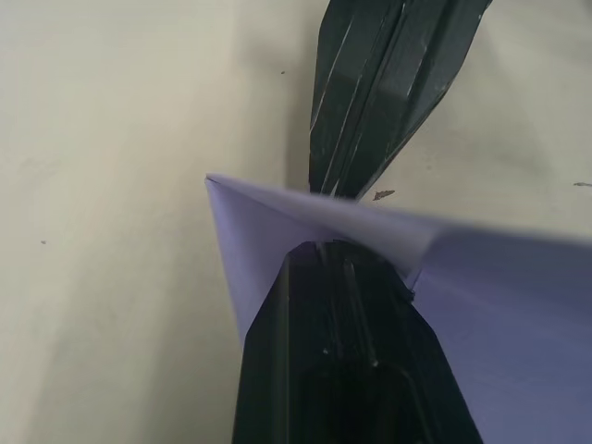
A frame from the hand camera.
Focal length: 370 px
Question: Say whether the spot at (374, 264) is located less than 4.4 cm from the camera that shot this.
Answer: No.

Question: Distance to the spot at (134, 292) exceeds distance to the spot at (301, 315) by how much? Answer in a sentence.
Answer: That's about 3.9 cm.

Question: Quick sanity check: the spot at (52, 336) more than 6 cm out from the camera?
Answer: Yes.

Question: At what distance from the camera does the spot at (380, 21) appear? Answer in a sentence.
Answer: It's about 8.0 cm away.

